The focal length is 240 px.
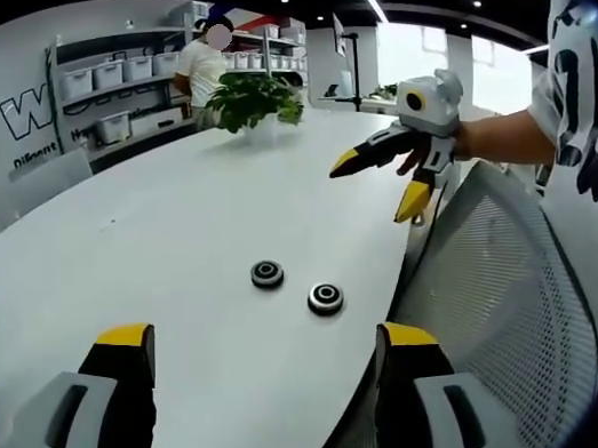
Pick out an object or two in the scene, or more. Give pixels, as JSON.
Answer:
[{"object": "grey mesh chair", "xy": [496, 282]}]

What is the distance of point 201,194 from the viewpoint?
1.846 ft

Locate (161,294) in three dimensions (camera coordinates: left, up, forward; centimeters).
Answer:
(19.3, -10.3, 29.6)

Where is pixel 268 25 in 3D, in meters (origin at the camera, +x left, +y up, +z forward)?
(0.393, 3.088, 2.830)

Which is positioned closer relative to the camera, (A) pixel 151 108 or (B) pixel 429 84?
(B) pixel 429 84

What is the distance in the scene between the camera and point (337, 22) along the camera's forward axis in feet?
4.968

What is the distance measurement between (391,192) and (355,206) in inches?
4.80

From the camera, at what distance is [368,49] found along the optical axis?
4.195m

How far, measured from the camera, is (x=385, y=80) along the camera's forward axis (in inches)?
171.95

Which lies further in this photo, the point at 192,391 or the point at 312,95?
the point at 312,95

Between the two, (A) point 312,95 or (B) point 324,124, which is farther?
(A) point 312,95

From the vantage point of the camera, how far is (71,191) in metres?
0.676

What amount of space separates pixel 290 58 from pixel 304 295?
437.3cm

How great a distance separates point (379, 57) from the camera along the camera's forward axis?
13.732 ft

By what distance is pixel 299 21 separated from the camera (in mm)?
3634

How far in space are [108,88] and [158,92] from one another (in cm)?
106.1

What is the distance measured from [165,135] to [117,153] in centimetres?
64.5

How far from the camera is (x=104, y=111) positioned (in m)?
1.754
